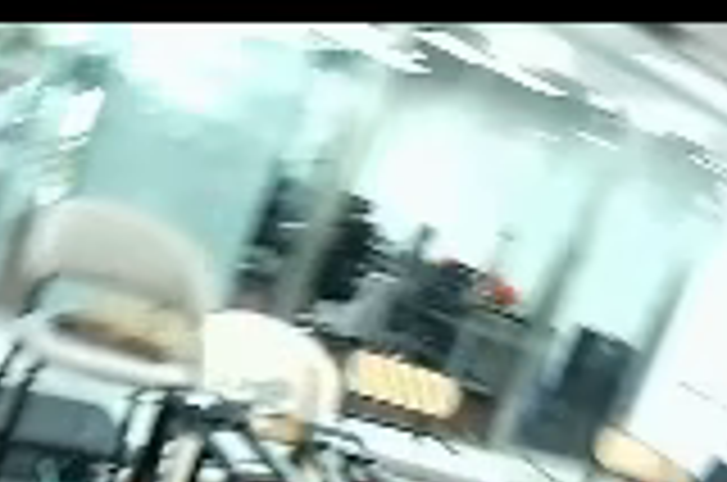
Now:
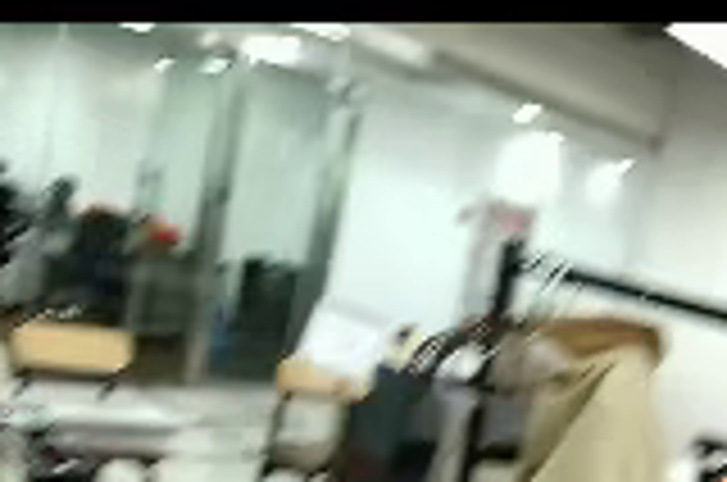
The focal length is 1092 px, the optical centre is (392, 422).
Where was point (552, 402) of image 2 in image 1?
out of view
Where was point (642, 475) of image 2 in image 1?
out of view
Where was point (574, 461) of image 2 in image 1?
out of view
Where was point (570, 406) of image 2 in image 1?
out of view
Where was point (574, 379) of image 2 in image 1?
out of view
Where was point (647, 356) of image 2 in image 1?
out of view
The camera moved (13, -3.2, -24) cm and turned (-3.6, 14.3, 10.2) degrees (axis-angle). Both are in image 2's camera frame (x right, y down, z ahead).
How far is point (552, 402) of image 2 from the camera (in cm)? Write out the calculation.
In image 1: out of view, so can't triangulate
Depth ≈ 131.9 cm
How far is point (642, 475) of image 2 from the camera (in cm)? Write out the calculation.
In image 1: out of view, so can't triangulate
Depth ≈ 123.0 cm
